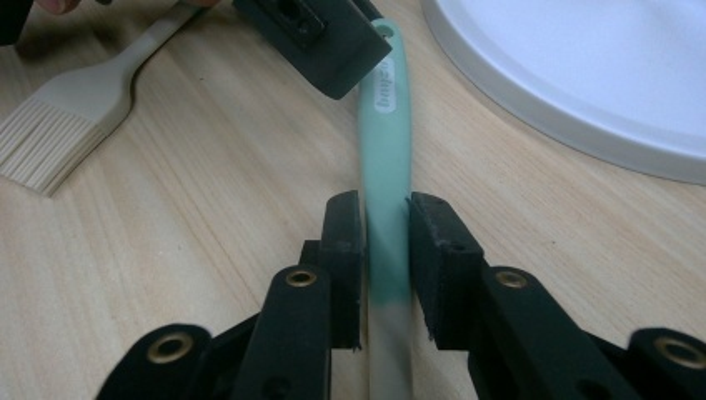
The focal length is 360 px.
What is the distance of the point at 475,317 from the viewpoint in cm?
7.2

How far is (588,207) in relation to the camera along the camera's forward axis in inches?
4.81

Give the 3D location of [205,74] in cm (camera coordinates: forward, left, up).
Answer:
(14.9, 6.1, 5.2)

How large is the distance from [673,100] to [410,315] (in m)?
0.131

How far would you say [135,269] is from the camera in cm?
11.0

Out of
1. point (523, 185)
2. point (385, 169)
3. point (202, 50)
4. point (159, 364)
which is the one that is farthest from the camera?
point (202, 50)

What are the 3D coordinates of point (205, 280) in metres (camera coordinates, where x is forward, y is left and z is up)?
(0.108, 0.044, -0.024)

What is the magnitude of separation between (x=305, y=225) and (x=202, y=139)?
0.053m

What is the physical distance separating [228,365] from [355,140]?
9.1 centimetres

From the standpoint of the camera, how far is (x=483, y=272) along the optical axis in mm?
70

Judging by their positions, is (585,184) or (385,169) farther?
(585,184)

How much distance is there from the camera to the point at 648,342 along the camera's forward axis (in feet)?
0.182

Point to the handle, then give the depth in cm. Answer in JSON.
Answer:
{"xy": [387, 200], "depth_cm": 9.5}

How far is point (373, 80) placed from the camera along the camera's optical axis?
10.9 cm

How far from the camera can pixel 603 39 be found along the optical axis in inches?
5.85

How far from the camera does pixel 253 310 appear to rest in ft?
0.343

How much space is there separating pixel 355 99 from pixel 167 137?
7.3 centimetres

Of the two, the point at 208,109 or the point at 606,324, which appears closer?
the point at 606,324
